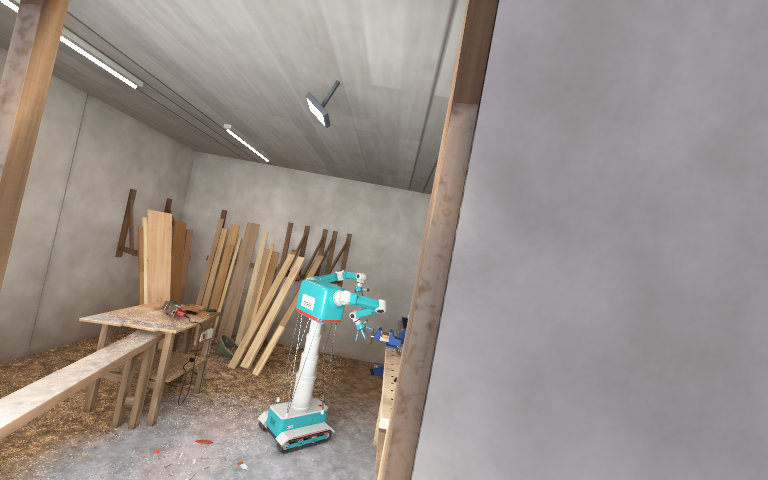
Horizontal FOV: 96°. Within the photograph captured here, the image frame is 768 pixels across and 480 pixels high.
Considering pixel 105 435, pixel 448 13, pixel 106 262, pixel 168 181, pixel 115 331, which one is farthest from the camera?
pixel 168 181

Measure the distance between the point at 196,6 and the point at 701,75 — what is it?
2.080 meters

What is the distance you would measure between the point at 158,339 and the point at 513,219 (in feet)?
9.650

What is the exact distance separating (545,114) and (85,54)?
3.164 metres

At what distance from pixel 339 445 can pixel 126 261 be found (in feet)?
12.031

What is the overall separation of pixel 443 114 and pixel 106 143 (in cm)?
381.7

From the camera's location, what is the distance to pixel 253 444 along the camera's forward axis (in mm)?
2705

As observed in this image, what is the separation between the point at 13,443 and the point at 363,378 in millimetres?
3178

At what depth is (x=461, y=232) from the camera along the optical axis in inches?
25.26

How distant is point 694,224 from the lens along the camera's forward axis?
631mm

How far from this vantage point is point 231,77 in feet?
8.205

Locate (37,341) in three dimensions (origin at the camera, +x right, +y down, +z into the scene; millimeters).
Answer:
(-3525, 1033, 3518)

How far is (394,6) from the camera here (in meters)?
1.479

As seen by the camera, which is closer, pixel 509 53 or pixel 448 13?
pixel 509 53

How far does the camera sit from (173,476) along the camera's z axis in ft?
7.275

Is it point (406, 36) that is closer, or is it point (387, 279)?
point (406, 36)

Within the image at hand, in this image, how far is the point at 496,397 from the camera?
0.626 metres

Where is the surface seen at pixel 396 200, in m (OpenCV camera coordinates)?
(0.194, -0.614, 5.375)

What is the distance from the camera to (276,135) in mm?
3756

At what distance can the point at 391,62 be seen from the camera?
191.2 cm

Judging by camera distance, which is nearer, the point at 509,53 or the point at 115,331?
the point at 509,53

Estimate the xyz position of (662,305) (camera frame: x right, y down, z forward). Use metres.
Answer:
(0.504, 0.119, 0.626)

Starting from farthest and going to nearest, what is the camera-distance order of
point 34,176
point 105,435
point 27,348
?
point 27,348 → point 34,176 → point 105,435
